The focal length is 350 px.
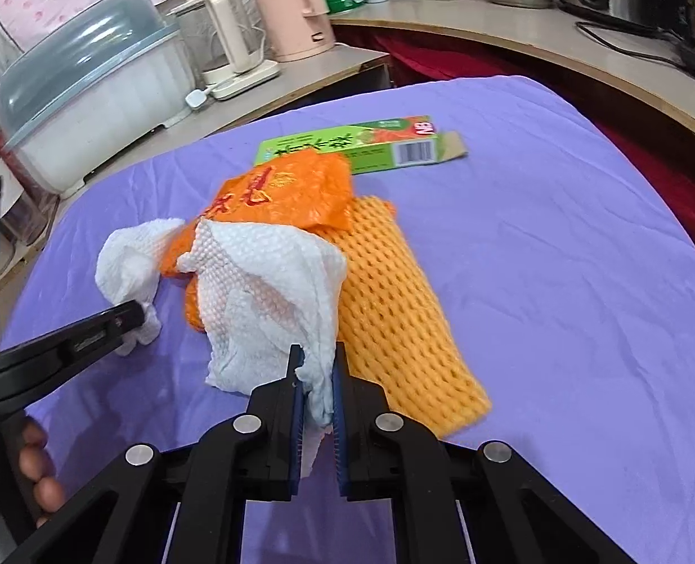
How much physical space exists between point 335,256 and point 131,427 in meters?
0.165

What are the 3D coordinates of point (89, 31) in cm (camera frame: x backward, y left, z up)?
(-37.4, 45.8, 45.7)

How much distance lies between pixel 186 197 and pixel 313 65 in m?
0.448

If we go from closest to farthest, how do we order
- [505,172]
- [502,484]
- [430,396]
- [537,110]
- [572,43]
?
[502,484], [430,396], [505,172], [537,110], [572,43]

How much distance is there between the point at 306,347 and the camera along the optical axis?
119mm

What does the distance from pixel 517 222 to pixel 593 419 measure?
0.133 meters

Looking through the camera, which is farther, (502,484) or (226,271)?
(226,271)

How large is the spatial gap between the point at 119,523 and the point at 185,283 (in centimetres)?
21.5

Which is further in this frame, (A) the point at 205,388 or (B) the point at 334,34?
(B) the point at 334,34

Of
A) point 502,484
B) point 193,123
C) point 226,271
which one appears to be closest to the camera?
point 502,484

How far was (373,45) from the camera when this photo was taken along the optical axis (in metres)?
0.630

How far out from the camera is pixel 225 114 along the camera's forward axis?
51.4 centimetres

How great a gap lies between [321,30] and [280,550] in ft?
2.667

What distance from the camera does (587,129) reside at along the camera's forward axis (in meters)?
0.260

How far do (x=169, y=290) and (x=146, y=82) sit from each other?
1.556ft

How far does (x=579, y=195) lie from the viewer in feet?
0.701

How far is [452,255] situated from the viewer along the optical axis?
0.206 metres

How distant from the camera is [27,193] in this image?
1.444 feet

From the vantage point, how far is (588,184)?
0.219m

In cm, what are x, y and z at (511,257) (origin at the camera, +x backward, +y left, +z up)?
(-19.6, -10.0, 1.4)

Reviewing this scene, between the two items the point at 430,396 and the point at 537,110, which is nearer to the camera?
the point at 430,396

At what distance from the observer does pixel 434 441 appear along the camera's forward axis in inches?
2.84

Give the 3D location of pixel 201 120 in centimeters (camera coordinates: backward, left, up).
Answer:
(-53.0, 25.4, 28.7)
